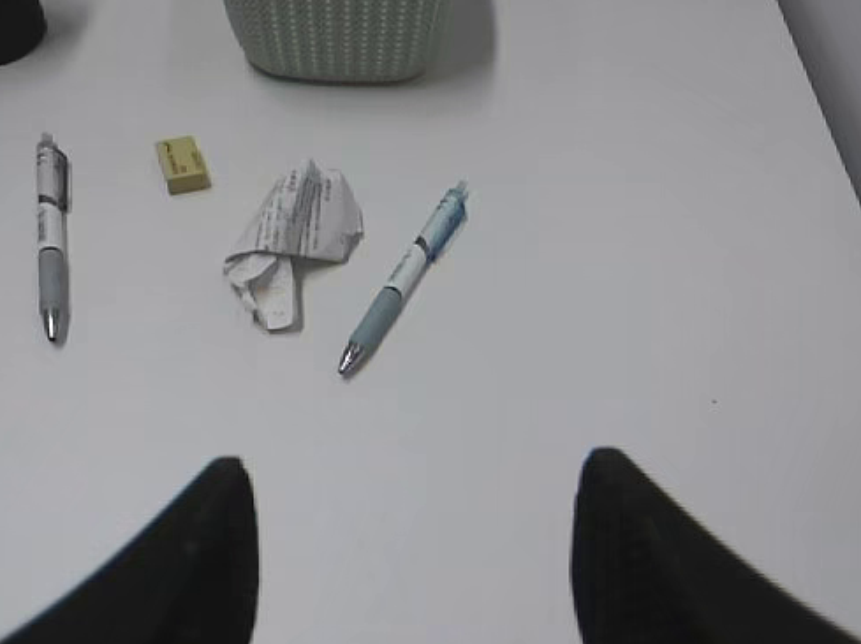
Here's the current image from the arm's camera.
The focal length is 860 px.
The approach depth from the fingertips to the blue pen at <402, 280> is about thirty-one centimetres.
Relative to the end effector, the waste paper at <293, 240> falls on the left.
